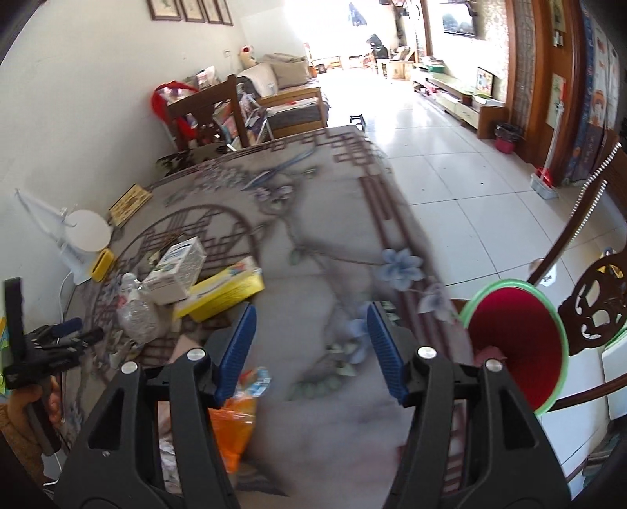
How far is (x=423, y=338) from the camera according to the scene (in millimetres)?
231

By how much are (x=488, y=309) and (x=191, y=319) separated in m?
0.496

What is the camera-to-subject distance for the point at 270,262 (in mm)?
351

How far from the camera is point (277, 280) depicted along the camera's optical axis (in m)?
0.327

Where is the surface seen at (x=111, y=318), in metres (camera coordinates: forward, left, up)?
(0.342, 0.402, -0.147)

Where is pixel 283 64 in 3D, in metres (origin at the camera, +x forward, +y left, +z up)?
(2.690, 0.396, 2.550)

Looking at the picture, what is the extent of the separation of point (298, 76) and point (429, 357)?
141.84 inches

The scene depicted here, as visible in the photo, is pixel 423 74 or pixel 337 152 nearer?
pixel 337 152

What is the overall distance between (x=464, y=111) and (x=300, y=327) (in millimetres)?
2775

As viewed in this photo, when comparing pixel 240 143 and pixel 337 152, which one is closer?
pixel 337 152

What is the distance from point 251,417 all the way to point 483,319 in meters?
0.422

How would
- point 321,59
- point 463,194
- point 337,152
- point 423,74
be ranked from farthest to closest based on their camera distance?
1. point 321,59
2. point 423,74
3. point 463,194
4. point 337,152

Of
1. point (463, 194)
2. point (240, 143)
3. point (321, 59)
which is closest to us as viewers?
point (240, 143)

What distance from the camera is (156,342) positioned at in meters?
0.293

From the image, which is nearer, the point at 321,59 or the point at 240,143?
the point at 240,143

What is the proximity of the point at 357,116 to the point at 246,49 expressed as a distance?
1773mm

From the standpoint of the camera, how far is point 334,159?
50.5 centimetres

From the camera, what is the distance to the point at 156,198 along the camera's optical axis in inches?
23.80

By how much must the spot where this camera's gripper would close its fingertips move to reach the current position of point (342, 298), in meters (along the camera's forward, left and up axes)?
(0.160, -0.036, -0.028)

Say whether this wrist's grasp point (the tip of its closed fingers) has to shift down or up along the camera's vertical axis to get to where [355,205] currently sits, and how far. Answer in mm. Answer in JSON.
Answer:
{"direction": "up", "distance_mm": 103}

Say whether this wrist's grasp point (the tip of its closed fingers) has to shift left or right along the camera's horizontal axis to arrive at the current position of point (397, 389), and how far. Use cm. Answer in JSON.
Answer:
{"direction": "right", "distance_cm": 2.8}

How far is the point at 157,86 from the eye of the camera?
2.984ft

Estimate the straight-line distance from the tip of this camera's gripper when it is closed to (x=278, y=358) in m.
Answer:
0.160

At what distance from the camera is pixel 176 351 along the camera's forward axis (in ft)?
0.820

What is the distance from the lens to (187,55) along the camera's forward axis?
3.805 feet

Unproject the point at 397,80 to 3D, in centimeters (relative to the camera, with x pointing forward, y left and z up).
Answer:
(352.4, -159.8, 309.1)

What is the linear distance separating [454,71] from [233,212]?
137.28 inches
